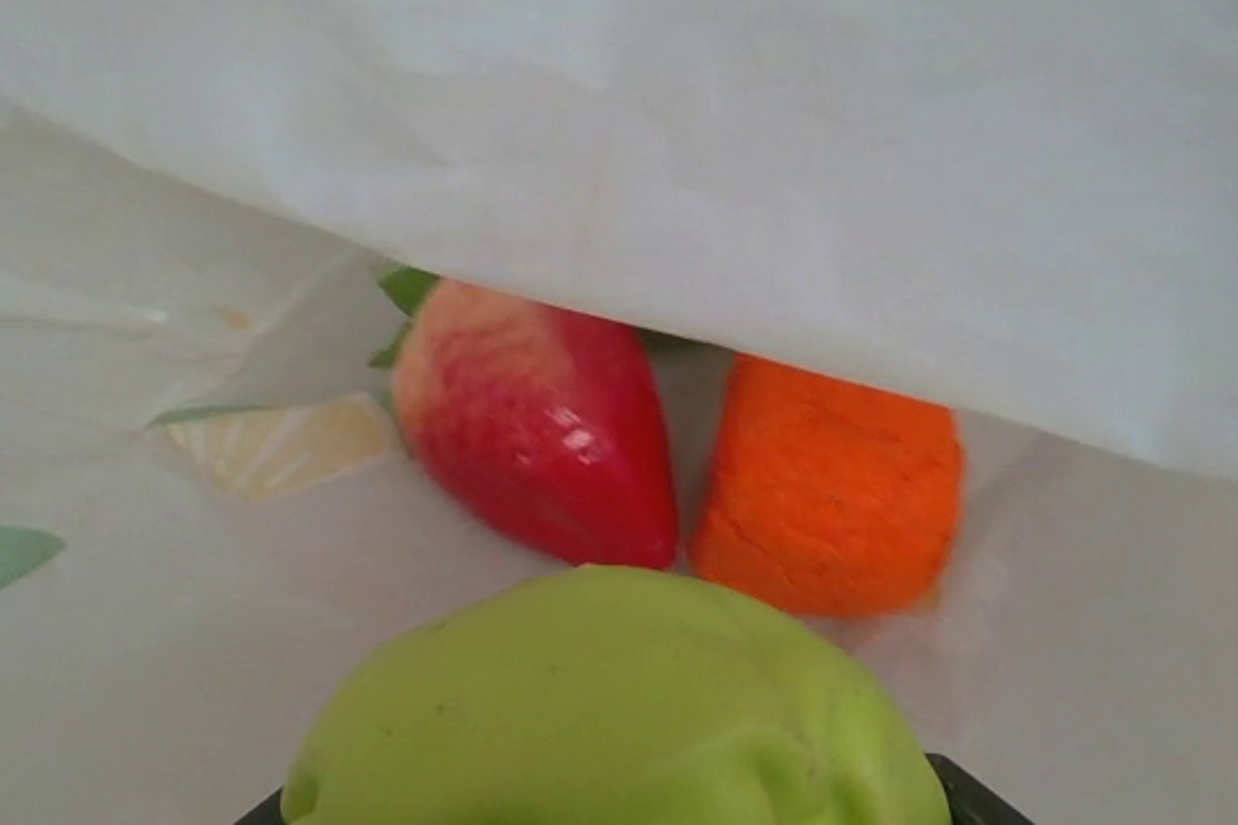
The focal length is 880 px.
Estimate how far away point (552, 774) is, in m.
0.069
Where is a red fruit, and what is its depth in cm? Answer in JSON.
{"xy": [528, 402], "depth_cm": 17.2}
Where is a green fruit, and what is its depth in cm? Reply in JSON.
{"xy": [604, 808], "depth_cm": 6.7}
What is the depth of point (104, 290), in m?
0.248
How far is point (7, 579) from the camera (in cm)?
20.8
